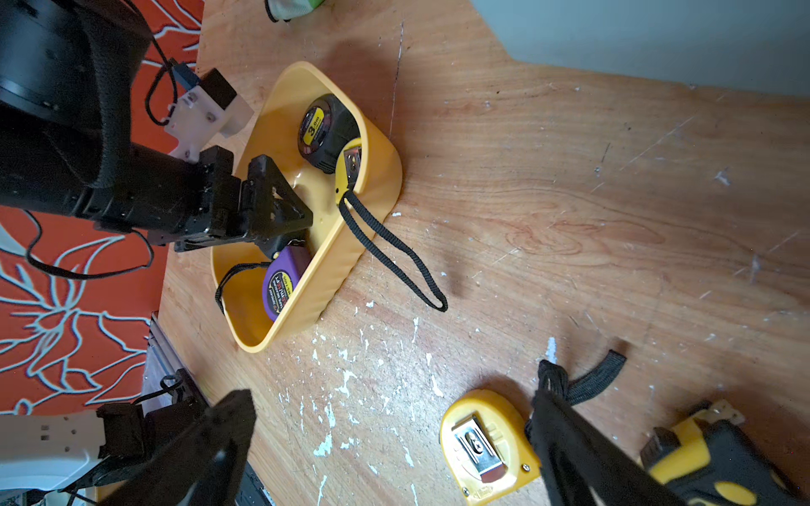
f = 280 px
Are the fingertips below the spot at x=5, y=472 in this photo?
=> No.
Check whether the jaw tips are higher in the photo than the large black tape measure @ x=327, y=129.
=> No.
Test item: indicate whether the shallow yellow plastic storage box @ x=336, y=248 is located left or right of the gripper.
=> left
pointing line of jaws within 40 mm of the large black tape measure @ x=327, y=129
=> No.
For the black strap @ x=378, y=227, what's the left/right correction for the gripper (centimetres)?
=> left: 1.5
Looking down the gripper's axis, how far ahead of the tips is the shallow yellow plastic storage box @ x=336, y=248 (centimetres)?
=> 14.3
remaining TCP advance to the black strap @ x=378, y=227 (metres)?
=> 0.121
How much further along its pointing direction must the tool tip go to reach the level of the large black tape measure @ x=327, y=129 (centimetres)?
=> 22.2
